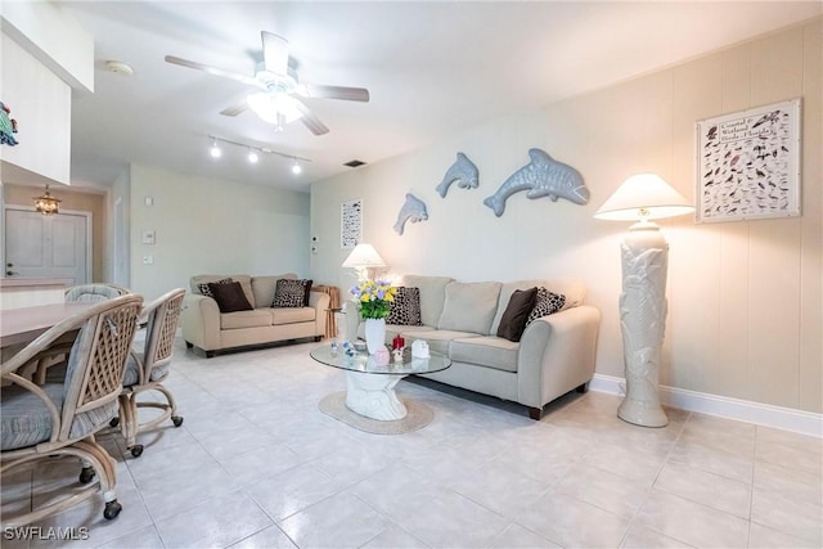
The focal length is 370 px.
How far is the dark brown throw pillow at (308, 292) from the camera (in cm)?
502.7
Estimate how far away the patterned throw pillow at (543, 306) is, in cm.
275.7
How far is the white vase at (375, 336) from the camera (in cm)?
255.7
